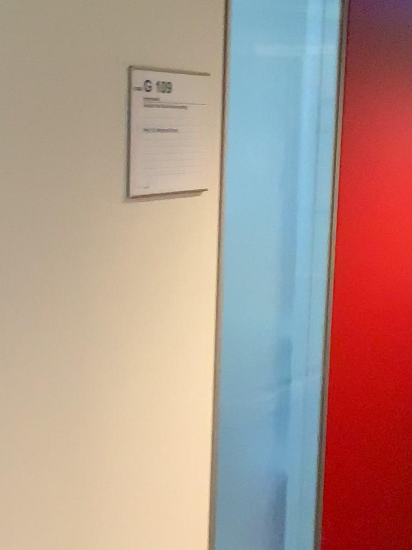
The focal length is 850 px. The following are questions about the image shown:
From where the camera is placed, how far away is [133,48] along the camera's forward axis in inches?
53.3

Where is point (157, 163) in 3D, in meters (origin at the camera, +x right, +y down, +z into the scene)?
(-0.08, -0.19, 1.43)

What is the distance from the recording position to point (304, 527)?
7.22 feet

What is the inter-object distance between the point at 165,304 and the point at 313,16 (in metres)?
0.83

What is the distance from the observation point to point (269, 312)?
2.06 meters

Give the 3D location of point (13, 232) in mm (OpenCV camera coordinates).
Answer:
(-271, -61, 1216)

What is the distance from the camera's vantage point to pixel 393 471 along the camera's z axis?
8.30 ft

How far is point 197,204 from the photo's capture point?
1.53 m

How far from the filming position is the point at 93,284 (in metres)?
1.36

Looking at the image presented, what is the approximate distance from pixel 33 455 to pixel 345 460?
108 centimetres

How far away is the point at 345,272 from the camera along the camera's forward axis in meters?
2.05

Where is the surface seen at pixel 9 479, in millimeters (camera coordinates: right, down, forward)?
(-286, 297, 1284)

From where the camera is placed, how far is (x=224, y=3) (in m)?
1.53

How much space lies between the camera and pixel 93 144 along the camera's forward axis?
1.32 metres
